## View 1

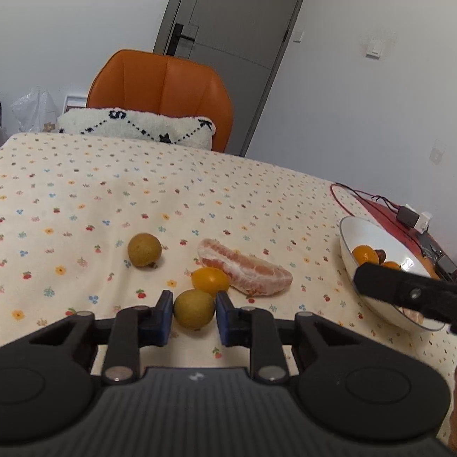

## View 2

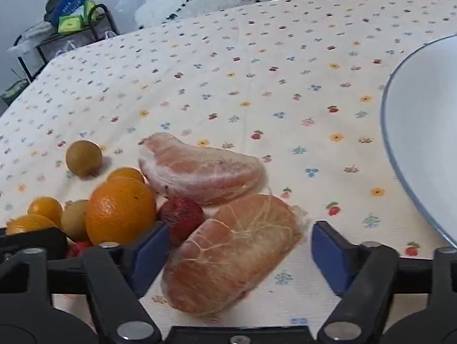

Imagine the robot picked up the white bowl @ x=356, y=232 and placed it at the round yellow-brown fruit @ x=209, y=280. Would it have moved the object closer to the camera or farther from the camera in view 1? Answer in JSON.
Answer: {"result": "closer"}
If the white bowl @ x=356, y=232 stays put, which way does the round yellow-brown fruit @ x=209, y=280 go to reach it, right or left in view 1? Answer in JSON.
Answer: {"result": "right"}
